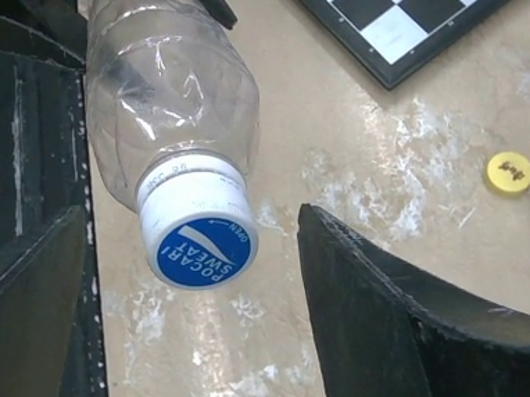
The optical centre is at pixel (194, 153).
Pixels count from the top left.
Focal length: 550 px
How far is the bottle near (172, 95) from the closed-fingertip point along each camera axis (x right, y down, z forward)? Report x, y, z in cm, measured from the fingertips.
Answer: (-0.5, -3.5, 1.2)
